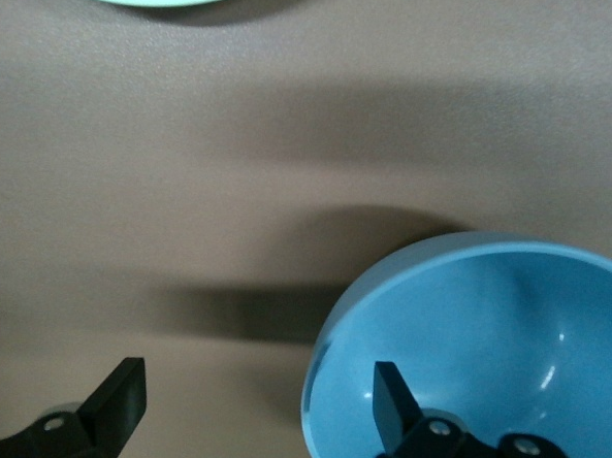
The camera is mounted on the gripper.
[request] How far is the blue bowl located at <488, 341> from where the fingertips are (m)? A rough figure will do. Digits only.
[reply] 0.11
